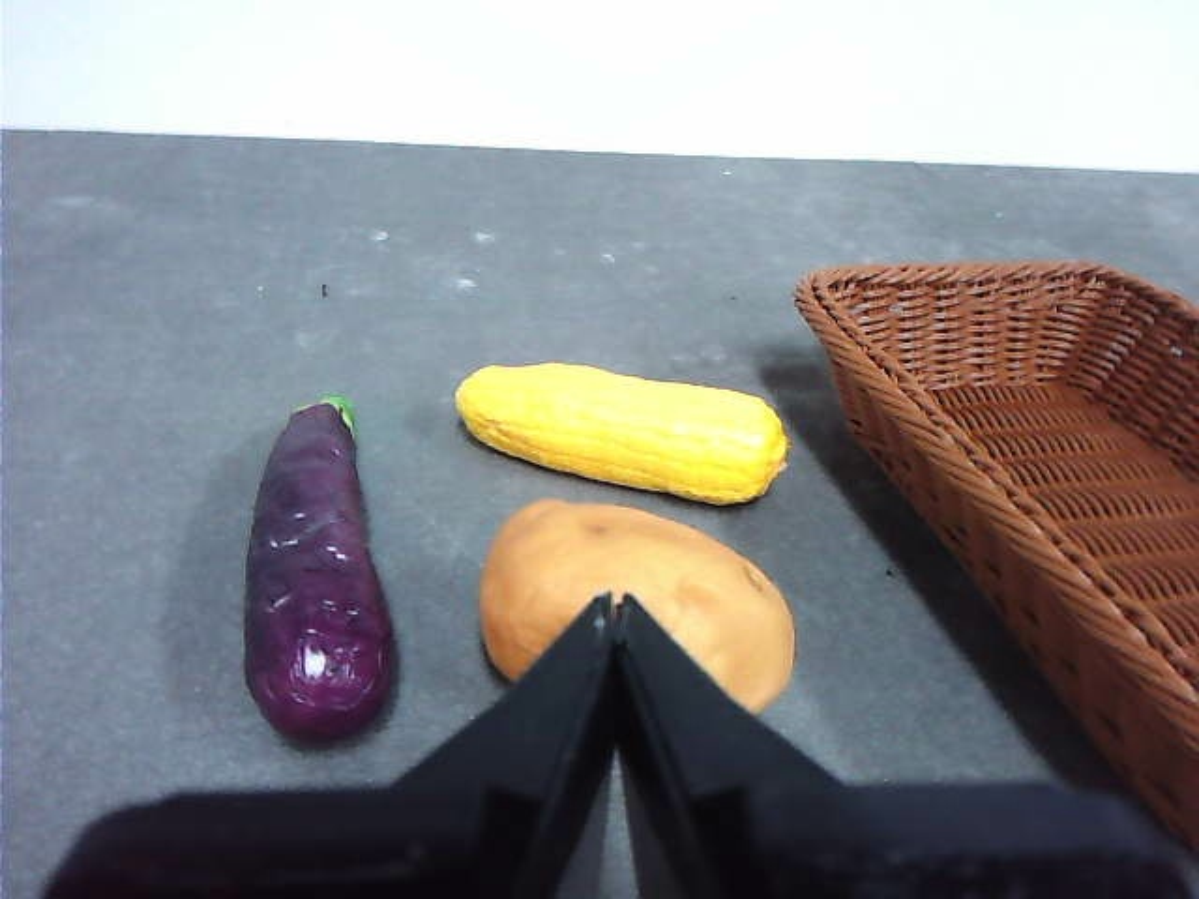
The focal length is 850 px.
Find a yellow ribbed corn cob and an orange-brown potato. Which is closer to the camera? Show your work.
Yellow ribbed corn cob: pixel (622, 431), depth ≈ 32.9 cm
Orange-brown potato: pixel (684, 585), depth ≈ 22.8 cm
Depths: 22.8 < 32.9
Answer: orange-brown potato
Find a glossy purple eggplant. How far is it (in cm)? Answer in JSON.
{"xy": [315, 583], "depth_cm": 24.2}
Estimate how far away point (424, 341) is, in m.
0.435
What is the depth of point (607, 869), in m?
0.215
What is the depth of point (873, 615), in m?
0.304
